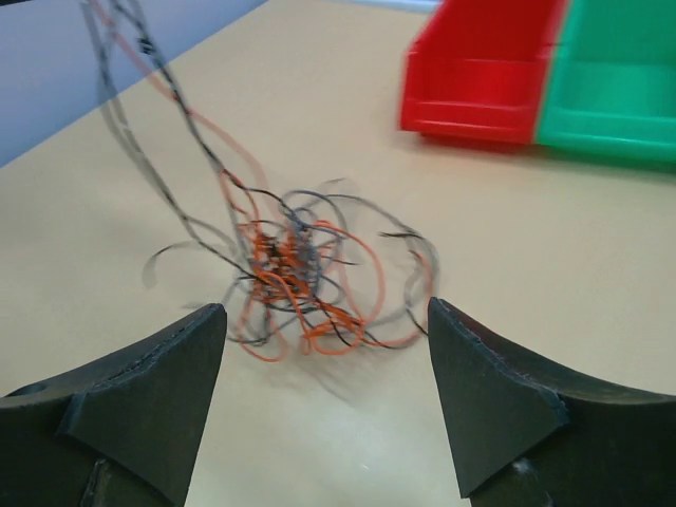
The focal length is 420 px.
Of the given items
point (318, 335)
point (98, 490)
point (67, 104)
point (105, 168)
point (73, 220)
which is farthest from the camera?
point (67, 104)

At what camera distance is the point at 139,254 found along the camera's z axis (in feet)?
1.294

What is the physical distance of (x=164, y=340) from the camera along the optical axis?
10.5 cm

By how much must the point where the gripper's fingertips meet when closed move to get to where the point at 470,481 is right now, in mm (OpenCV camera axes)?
(38, 37, -47)

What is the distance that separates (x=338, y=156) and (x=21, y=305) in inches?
13.08

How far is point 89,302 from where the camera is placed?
0.368 meters

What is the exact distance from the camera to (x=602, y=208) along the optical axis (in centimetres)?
32.1

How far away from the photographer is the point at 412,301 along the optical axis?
1.001 ft

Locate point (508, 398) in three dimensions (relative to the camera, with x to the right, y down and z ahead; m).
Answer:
(0.032, 0.027, 0.078)

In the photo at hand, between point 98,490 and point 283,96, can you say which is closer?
point 98,490

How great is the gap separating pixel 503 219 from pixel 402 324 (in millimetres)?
123

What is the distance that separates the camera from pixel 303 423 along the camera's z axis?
266mm

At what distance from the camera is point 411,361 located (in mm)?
277

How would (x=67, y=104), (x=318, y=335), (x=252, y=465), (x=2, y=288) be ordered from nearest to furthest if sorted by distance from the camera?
(x=252, y=465)
(x=318, y=335)
(x=2, y=288)
(x=67, y=104)

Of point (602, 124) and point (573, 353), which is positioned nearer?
point (573, 353)

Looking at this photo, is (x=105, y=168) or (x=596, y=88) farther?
(x=105, y=168)

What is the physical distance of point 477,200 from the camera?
0.352 metres

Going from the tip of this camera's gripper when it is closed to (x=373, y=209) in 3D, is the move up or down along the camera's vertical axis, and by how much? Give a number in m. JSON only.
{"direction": "up", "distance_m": 0.060}

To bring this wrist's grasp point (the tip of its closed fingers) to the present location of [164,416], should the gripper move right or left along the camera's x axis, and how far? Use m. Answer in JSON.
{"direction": "left", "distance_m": 0.036}

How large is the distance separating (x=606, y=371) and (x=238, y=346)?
245 mm

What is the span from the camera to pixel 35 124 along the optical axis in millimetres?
604

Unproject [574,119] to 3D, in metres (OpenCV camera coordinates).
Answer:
(0.185, -0.108, 0.327)

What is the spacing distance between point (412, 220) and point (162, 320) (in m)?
0.223

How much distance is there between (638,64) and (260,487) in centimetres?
50.6

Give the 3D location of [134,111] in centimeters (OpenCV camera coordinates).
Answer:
(-28.9, -20.4, 58.1)

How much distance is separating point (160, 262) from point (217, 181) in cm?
10.9

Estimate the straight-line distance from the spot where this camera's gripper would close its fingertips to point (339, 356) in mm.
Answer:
149
